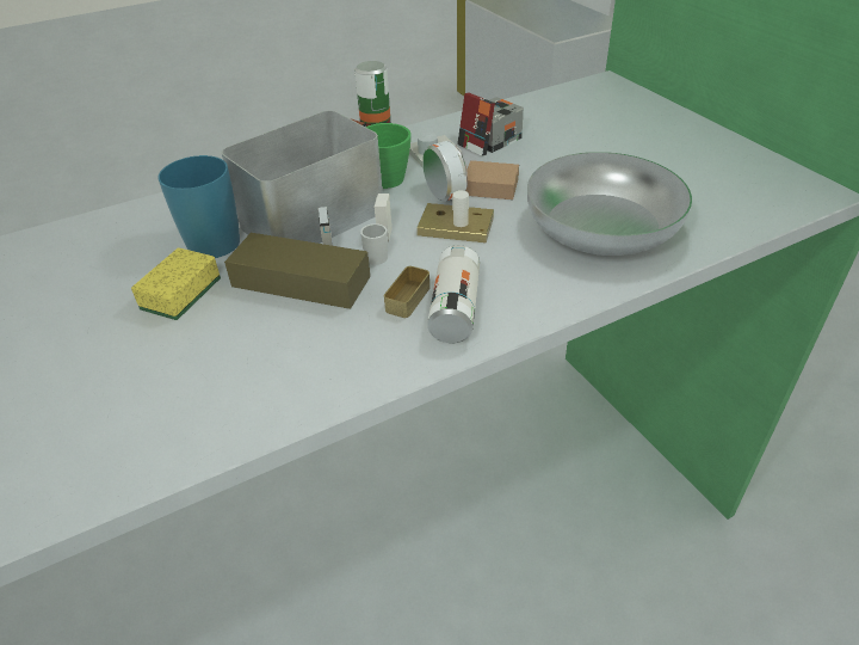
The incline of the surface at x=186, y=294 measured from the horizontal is 90°.
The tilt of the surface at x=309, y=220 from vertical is 0°.
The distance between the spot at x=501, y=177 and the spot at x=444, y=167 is 10 cm.
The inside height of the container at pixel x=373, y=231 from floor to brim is 4 cm.
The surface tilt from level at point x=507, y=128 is 90°.
